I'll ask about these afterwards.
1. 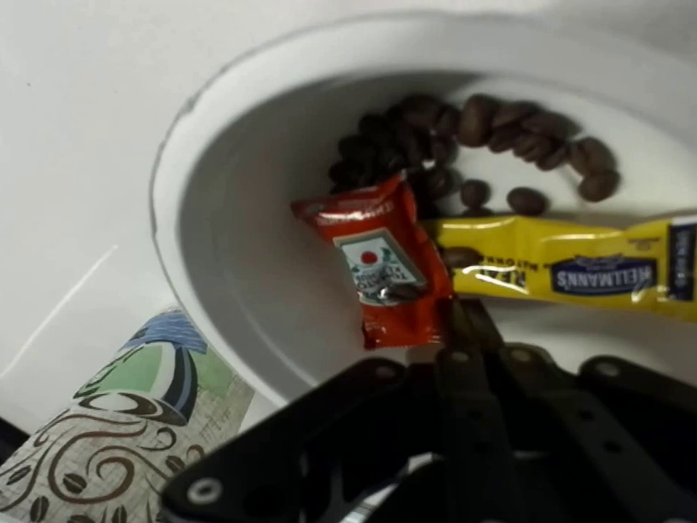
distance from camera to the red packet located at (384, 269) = 165 mm
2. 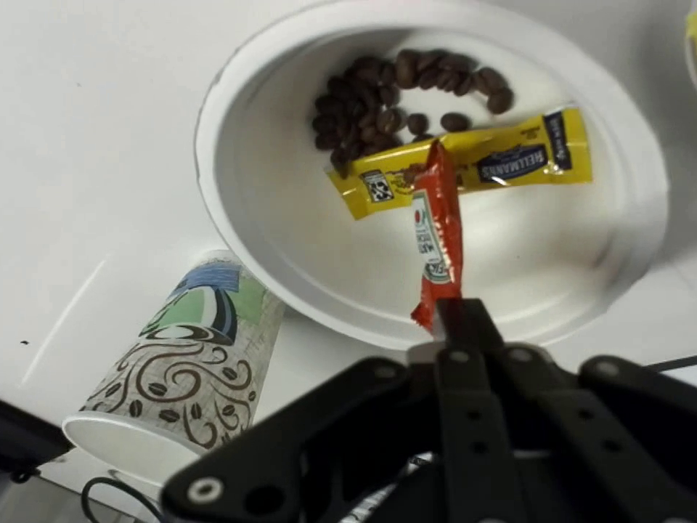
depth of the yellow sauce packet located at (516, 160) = 187 mm
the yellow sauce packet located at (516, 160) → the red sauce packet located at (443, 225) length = 41 mm
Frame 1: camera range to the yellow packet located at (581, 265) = 145 mm
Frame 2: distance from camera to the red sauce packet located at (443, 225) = 171 mm
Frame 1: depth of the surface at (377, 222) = 154 mm
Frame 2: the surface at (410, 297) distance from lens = 238 mm
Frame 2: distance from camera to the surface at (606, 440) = 89 mm
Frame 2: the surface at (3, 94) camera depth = 263 mm
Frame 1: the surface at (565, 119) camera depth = 126 mm
